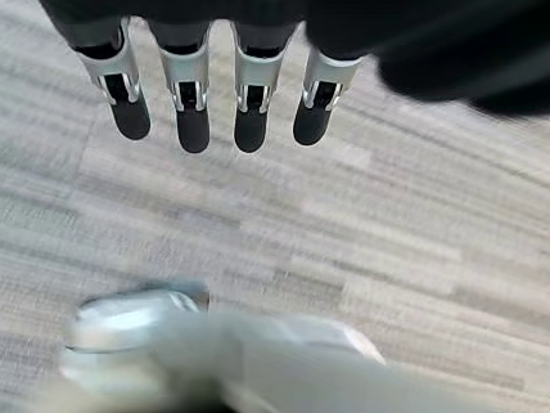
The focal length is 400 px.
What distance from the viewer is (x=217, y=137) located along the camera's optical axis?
58.7 cm

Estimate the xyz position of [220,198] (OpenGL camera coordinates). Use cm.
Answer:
(-7.9, 1.1, -57.3)

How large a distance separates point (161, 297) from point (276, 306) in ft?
0.552

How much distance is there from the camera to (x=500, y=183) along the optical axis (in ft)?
2.377

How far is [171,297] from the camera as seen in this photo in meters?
0.508

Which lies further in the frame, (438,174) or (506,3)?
(438,174)

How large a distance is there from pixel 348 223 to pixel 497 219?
0.278m

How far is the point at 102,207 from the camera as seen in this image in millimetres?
523

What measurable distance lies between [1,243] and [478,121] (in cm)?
75.4

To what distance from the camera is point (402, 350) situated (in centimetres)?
62.8

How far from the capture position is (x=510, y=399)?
680 mm

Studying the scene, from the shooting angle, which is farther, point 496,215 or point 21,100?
point 496,215

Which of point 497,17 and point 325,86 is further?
point 325,86

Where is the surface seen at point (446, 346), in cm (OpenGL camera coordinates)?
(27.4, -22.6, -65.4)

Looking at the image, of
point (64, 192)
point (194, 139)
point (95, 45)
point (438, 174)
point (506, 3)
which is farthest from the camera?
point (438, 174)

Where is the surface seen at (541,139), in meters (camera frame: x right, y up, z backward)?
(0.474, 0.117, -0.764)

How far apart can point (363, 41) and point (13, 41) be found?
1.931 ft

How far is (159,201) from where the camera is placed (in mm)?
547

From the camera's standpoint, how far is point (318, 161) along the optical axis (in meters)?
0.628

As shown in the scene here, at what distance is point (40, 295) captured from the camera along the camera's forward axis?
0.488 m

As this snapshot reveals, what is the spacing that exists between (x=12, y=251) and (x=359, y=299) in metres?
0.486

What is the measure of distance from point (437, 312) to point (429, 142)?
27.7cm

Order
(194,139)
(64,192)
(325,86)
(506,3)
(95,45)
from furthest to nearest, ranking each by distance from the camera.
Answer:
(64,192), (194,139), (325,86), (95,45), (506,3)
